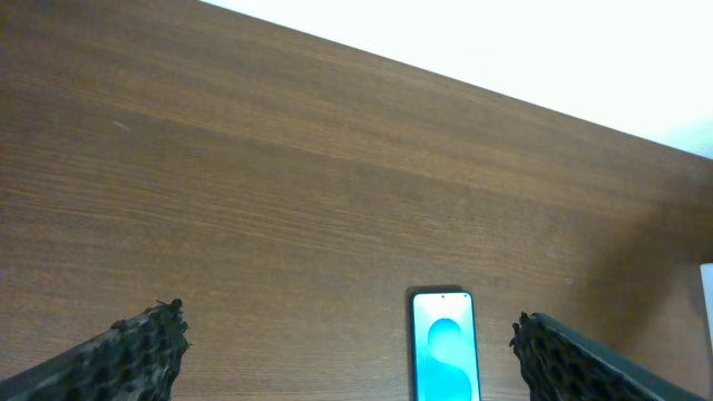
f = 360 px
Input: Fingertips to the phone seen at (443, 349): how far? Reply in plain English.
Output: The distance separating the phone seen at (443, 349) from the fingertips is 33.4 centimeters.
